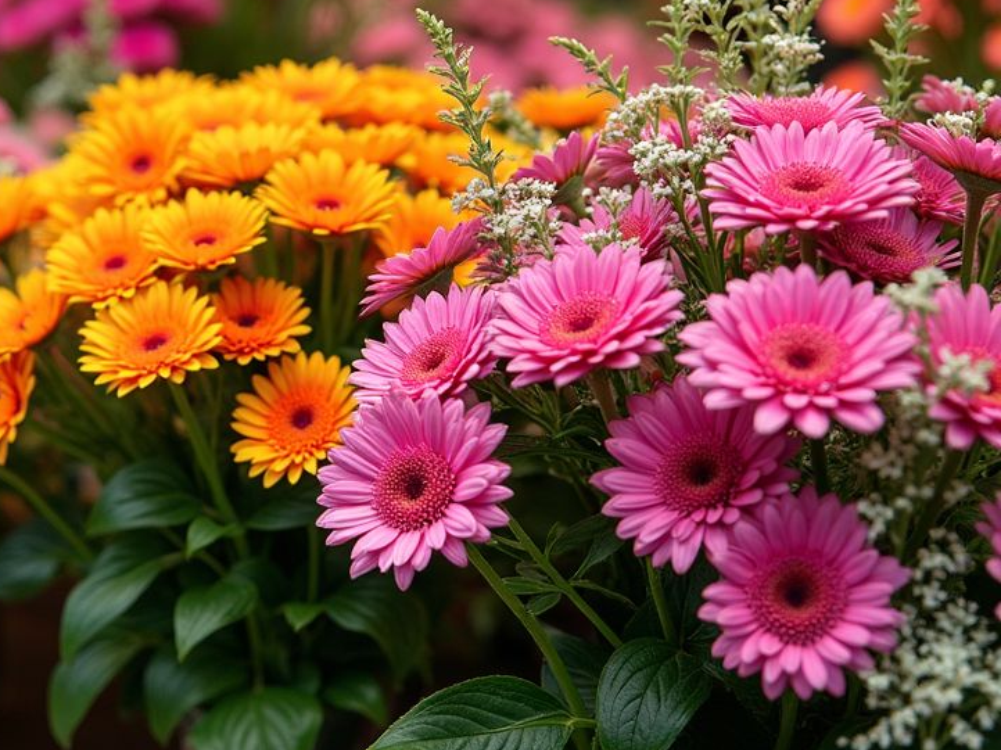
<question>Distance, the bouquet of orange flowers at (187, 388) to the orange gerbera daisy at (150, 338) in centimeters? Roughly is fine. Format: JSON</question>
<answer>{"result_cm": 10}</answer>
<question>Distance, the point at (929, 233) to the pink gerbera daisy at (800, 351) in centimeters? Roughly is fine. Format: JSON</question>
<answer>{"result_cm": 14}</answer>
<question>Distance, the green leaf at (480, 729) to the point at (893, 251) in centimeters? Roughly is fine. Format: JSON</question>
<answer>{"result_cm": 27}</answer>
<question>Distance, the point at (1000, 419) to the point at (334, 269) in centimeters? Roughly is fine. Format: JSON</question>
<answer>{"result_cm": 45}</answer>
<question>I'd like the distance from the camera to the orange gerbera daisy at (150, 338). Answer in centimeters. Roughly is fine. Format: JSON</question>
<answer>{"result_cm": 124}</answer>
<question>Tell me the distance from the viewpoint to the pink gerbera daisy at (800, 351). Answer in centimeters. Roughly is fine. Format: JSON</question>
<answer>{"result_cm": 99}</answer>
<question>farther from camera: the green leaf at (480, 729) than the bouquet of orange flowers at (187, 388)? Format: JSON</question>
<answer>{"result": false}</answer>
